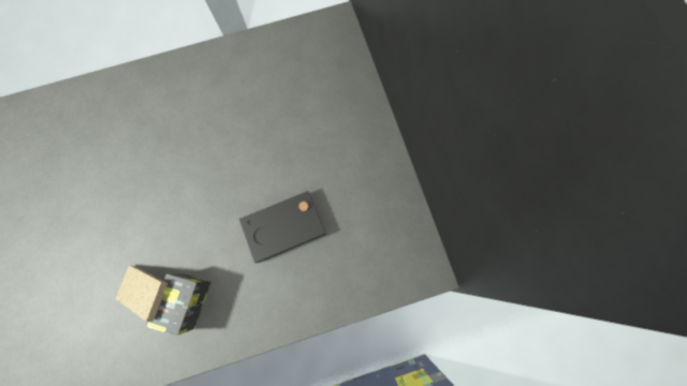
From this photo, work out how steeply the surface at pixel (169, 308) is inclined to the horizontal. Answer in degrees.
0
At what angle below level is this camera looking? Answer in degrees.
77
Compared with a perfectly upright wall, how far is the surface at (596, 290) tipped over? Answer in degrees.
0
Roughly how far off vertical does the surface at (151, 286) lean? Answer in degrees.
56
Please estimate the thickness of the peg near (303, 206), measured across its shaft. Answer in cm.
1.7
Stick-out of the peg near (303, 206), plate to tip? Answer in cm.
0.7
